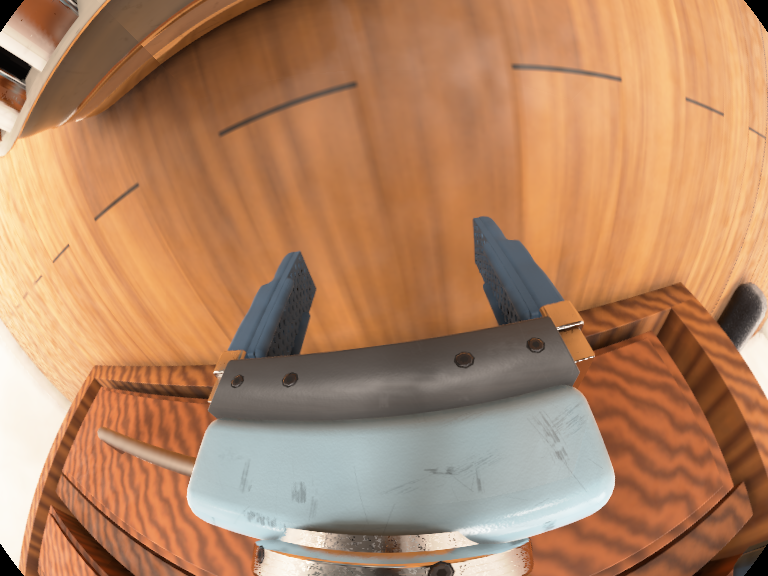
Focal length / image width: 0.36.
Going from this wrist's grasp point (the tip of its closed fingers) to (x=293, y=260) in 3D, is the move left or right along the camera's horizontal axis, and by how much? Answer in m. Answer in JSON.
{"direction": "left", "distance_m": 0.051}

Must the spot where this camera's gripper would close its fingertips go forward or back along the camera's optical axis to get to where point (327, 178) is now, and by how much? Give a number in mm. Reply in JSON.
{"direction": "forward", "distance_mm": 91}

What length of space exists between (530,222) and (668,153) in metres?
0.243

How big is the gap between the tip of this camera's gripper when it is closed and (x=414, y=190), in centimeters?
12.6

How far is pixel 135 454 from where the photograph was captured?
0.664ft

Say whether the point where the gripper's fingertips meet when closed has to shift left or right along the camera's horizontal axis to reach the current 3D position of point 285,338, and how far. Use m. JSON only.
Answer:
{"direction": "left", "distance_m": 0.047}

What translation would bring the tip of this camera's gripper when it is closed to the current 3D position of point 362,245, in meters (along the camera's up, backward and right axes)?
(0.026, -0.134, -0.025)

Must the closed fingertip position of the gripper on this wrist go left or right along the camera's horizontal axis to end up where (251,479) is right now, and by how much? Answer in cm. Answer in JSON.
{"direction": "left", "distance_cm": 3.0}

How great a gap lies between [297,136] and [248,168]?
60 millimetres

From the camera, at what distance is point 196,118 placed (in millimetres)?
194

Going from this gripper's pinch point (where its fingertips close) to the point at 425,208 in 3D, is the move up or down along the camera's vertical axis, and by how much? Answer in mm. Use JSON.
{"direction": "up", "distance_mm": 59}

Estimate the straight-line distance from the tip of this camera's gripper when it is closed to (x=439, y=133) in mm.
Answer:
143

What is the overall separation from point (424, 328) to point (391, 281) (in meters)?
0.088

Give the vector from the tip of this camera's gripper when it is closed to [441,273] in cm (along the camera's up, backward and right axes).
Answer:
(-0.2, -15.5, 6.2)

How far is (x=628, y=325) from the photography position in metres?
0.299

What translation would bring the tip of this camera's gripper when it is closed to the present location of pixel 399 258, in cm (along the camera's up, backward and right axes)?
(1.3, -14.4, 1.4)

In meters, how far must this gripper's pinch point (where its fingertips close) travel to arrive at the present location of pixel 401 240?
0.135

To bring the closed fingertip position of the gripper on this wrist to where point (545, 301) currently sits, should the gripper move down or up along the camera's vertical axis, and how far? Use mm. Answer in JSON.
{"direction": "down", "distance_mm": 23}

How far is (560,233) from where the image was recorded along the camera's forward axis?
0.894 feet

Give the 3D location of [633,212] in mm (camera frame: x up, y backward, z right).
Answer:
(97, -246, 321)
